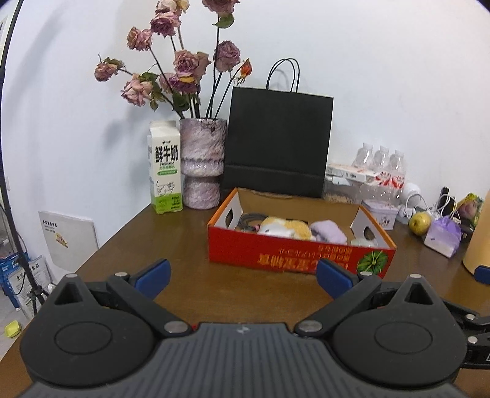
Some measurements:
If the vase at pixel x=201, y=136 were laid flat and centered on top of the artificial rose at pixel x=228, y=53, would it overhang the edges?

Yes

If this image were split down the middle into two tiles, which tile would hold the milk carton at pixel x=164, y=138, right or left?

Left

